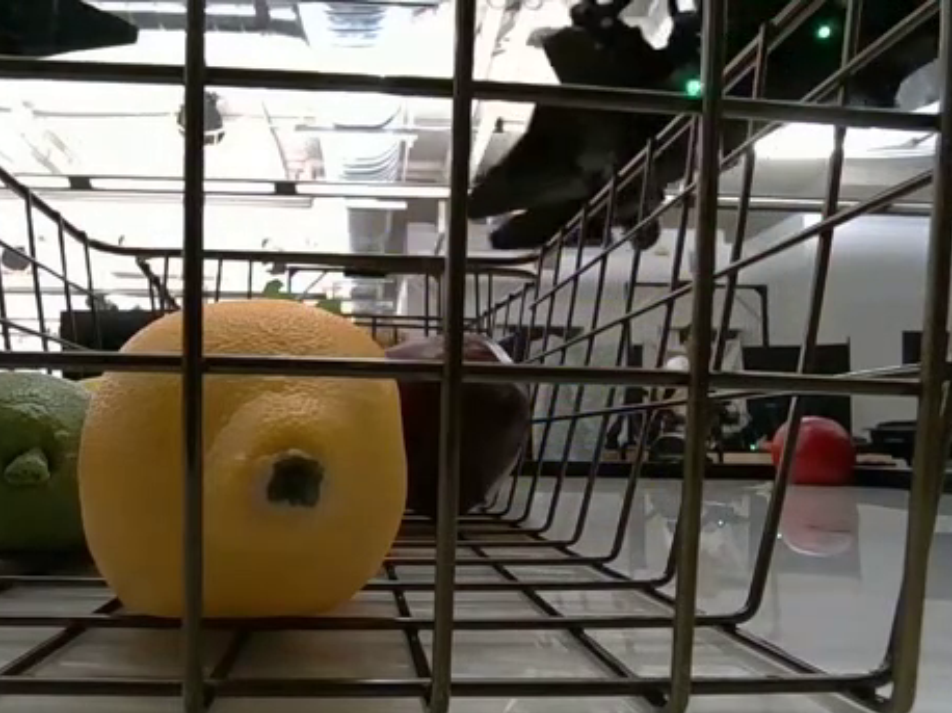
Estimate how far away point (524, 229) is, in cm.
43.5
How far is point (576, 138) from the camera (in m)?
0.303
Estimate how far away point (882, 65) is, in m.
0.321
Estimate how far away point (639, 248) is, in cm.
44.3
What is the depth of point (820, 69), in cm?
32.5
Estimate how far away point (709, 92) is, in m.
0.339
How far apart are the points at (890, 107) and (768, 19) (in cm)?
7.1
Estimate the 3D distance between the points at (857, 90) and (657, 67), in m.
0.096
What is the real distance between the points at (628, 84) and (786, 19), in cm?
7.5
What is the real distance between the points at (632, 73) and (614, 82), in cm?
7.3
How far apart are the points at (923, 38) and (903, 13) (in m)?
0.016
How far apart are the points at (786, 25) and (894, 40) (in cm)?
6.4
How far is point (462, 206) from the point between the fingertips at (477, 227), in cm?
3.3
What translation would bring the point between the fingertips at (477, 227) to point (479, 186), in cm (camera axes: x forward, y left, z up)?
-3.8, 0.4, 1.5
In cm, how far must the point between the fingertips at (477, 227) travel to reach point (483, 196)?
4.1
